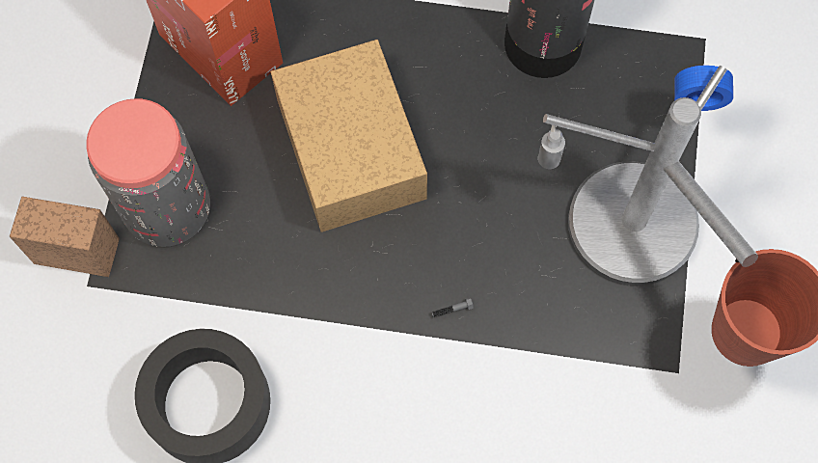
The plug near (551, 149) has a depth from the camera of 984 mm.
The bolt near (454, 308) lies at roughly 1119 mm from the camera.
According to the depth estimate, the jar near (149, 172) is 1007 mm from the camera.
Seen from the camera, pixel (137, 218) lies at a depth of 1076 mm.
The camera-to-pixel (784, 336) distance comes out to 1010 mm.
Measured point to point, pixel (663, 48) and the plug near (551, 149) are 292 mm apart.
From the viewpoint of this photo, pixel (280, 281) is 1137 mm away.
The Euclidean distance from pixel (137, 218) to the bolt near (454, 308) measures 290 mm.
